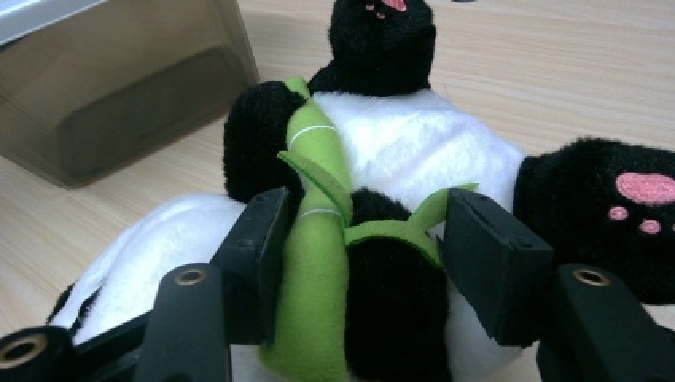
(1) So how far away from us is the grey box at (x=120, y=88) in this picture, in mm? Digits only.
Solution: 243
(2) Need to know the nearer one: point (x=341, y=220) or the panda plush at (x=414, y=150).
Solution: point (x=341, y=220)
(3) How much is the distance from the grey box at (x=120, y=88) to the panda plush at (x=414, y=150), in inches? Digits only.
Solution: 8.8
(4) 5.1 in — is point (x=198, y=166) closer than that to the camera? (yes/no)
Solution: no
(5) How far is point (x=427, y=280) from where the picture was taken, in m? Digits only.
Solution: 0.095
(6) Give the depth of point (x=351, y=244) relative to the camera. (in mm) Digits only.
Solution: 94
